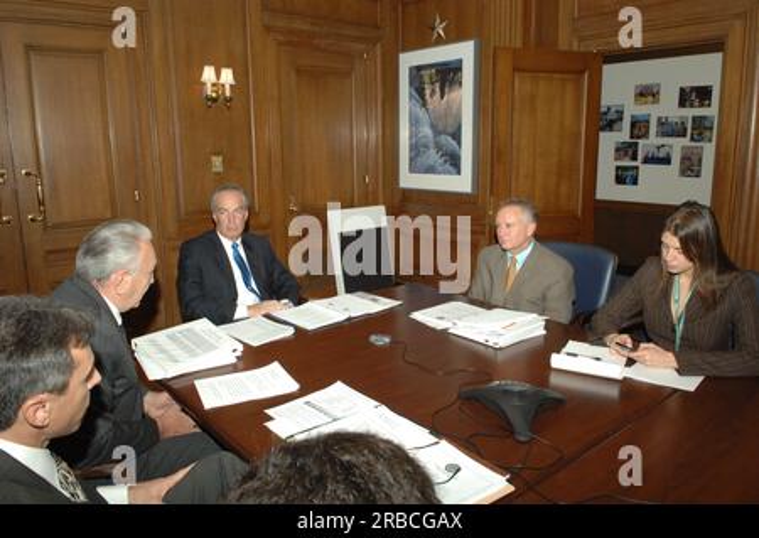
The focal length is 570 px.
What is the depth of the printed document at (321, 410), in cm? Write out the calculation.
Endpoints: (265, 426), (360, 392)
True span ≈ 28.2 cm
Apparent span = √((360 − 265)² + (426 − 392)²) = 101 px
Depth = focal length × true span / apparent span = 570 × 28.2 / 101 = 159.1 cm
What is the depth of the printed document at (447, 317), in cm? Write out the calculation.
Endpoints: (409, 316), (486, 309)
True span ≈ 32.9 cm
Apparent span = √((486 − 409)² + (316 − 309)²) = 77 px
Depth = focal length × true span / apparent span = 570 × 32.9 / 77 = 243.5 cm
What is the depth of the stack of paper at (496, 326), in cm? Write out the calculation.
Endpoints: (447, 329), (545, 329)
True span ≈ 38.0 cm
Apparent span = 545 − 447 = 98 px
Depth = focal length × true span / apparent span = 570 × 38.0 / 98 = 221.0 cm
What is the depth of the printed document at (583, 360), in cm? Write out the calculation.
Endpoints: (551, 354), (626, 367)
True span ≈ 24.6 cm
Apparent span = √((626 − 551)² + (367 − 354)²) = 76 px
Depth = focal length × true span / apparent span = 570 × 24.6 / 76 = 184.5 cm
